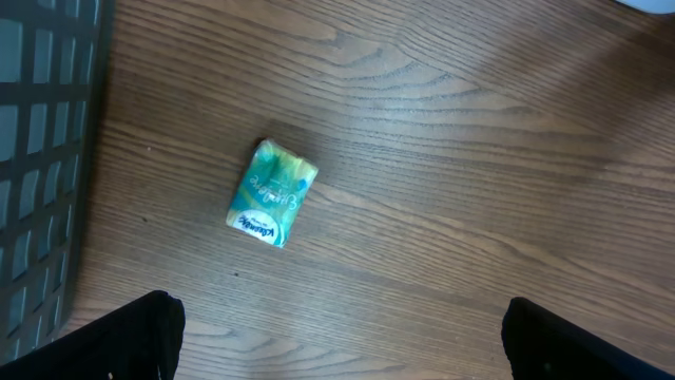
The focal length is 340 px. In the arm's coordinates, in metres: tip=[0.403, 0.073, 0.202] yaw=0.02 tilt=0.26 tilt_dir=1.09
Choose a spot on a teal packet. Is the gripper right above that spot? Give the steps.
Teal packet: at (280, 175)
Where the gripper would land: (309, 181)
Offset right in the picture: about -0.023 m
Offset up in the picture: about 0.005 m
Picture right, in the arm's axes = (cos(yaw), sin(yaw)) = (cos(0.02), sin(0.02)) = (1.000, 0.020)
Picture up, in the arm's axes = (-sin(yaw), cos(yaw)) = (-0.020, 1.000)
Move = offset right * picture right + offset up * picture up = -0.023 * (1.000, 0.020) + 0.005 * (-0.020, 1.000) = (-0.023, 0.005) m
New position = tip + move = (0.403, 0.073) + (-0.023, 0.005) = (0.380, 0.078) m
Distance to move = sqrt((-0.023)^2 + 0.005^2) = 0.024 m
Lined up (within 0.02 m)? 0.024 >= 0.02, so no
